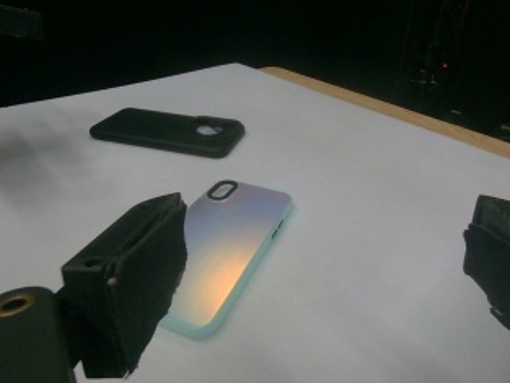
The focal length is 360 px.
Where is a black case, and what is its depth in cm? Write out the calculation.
Position in the image: (165, 129)
Endpoints: (95, 124), (238, 140)
Span in pixels = sqrt((238 - 95)**2 + (140 - 124)**2) = 144 px
True span ~ 16.7 cm
Depth = focal length * true span / span in pixels = 360 * 16.7 / 144 = 41.8 cm
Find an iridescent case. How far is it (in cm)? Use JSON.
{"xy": [230, 251], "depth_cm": 25.0}
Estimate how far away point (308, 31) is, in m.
1.563
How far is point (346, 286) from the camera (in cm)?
23.9
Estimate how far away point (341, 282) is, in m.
0.241
